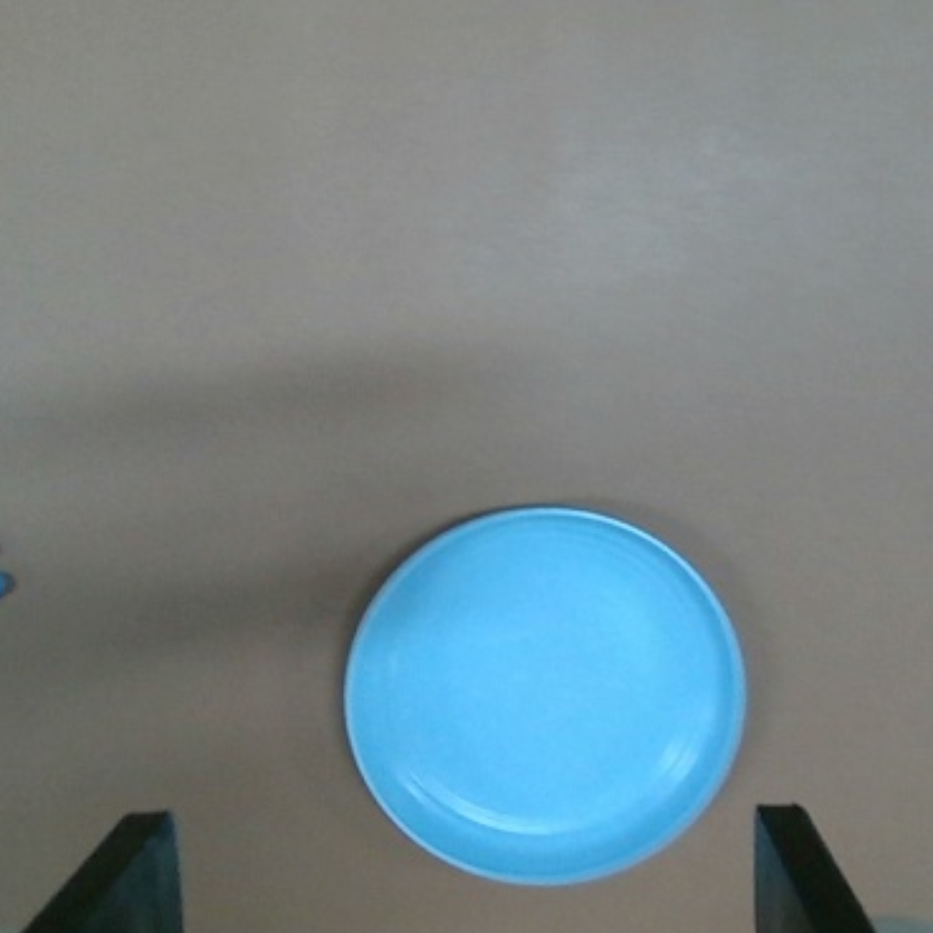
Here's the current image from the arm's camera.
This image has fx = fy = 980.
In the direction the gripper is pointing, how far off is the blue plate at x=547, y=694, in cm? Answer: 33.4 cm
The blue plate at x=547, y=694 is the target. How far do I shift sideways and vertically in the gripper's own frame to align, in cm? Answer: Right: 2.1 cm, then down: 9.8 cm
